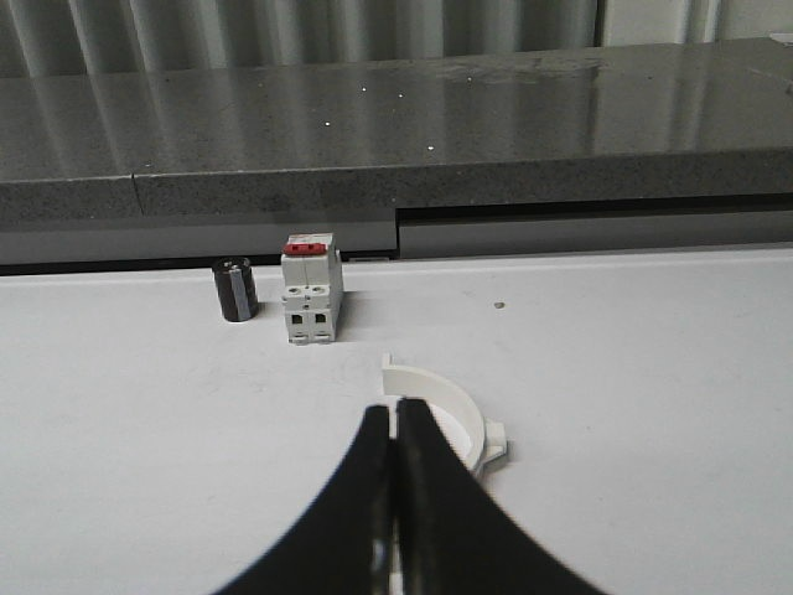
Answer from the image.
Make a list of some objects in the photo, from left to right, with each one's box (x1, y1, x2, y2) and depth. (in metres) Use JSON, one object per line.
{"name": "black cylinder", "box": [212, 257, 259, 322], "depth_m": 0.477}
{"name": "white circuit breaker", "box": [281, 233, 343, 345], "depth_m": 0.450}
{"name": "white curved plastic part", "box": [382, 353, 507, 475], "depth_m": 0.342}

